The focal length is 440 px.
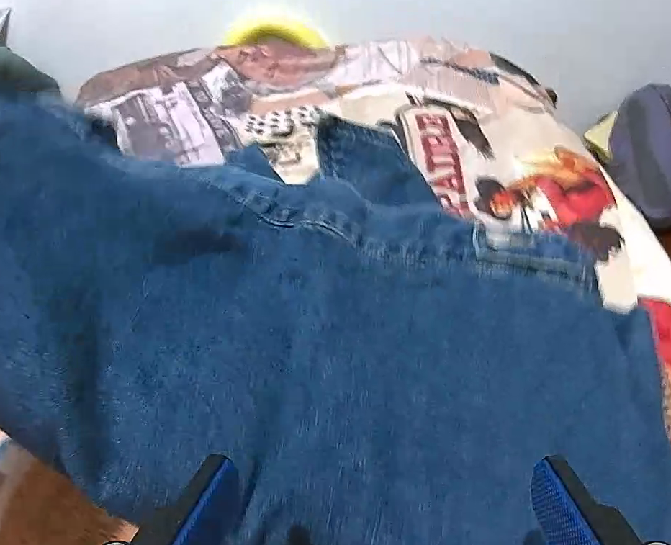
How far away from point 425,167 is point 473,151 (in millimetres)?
60

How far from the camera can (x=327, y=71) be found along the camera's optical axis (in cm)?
60.7

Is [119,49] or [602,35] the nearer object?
[602,35]

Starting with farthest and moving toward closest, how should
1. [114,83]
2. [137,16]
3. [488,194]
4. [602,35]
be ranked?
[137,16]
[602,35]
[114,83]
[488,194]

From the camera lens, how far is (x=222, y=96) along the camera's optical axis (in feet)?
1.916

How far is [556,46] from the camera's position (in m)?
1.127

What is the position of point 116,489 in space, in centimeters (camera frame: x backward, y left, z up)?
(-16.1, 10.0, -8.9)

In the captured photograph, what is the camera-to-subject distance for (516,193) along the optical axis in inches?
17.01

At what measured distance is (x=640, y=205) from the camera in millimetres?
1073

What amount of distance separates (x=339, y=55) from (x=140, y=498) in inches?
25.06

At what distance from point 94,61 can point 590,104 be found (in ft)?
5.525

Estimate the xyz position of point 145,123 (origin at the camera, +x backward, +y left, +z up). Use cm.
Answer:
(-53.3, 25.3, 20.5)

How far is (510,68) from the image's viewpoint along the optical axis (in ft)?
2.041

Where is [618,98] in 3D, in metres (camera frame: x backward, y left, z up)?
(-1.186, -0.906, 0.627)

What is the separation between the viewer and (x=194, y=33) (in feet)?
4.070

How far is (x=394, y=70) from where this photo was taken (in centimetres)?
57.7

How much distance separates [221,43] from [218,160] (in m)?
0.984

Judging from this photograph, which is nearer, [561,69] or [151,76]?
[151,76]

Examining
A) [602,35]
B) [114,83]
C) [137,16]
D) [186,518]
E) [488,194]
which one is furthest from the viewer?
[137,16]

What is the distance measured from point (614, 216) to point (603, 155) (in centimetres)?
97.5

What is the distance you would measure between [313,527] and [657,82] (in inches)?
63.73

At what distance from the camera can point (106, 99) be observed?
0.552m

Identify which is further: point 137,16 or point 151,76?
point 137,16
